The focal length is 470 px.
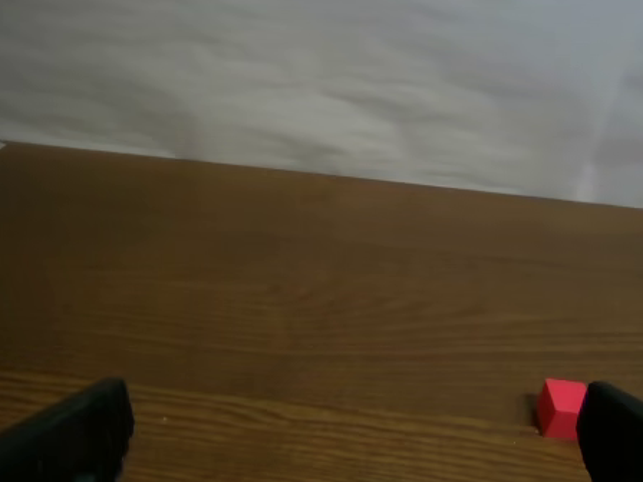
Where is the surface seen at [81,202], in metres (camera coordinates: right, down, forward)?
(-0.273, -0.043, 0.545)

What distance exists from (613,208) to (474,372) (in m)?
0.42

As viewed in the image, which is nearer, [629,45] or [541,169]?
[629,45]

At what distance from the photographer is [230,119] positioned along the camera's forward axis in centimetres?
63.9

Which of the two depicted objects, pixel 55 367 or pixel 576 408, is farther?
pixel 55 367

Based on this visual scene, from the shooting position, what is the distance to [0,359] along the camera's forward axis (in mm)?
338

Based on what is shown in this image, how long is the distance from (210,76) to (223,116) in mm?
54

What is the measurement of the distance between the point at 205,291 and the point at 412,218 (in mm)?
266

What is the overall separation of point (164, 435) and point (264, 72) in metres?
0.46

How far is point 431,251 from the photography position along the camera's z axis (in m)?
0.49

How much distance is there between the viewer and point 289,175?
0.65m

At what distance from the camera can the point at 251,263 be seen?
0.46 m

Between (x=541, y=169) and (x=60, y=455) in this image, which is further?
(x=541, y=169)

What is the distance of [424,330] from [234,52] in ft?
1.39

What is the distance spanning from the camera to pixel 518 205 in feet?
1.98

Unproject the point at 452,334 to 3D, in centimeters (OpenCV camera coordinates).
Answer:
(10.8, 7.7, 37.8)

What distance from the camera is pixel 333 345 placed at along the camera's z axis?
0.36 m

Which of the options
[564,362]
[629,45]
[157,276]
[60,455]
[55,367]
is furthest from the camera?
[629,45]

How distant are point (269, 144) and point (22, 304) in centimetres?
36.4

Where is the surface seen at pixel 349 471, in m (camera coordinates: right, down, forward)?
(0.017, 0.134, 0.271)

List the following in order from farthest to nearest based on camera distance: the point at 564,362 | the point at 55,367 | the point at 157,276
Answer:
the point at 157,276
the point at 564,362
the point at 55,367

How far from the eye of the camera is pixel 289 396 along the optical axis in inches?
12.45

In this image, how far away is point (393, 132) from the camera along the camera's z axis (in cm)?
61.9
